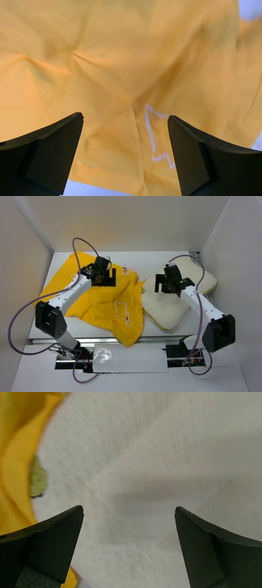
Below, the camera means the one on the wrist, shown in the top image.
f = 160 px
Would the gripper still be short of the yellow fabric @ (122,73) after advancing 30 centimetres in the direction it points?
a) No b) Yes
a) No
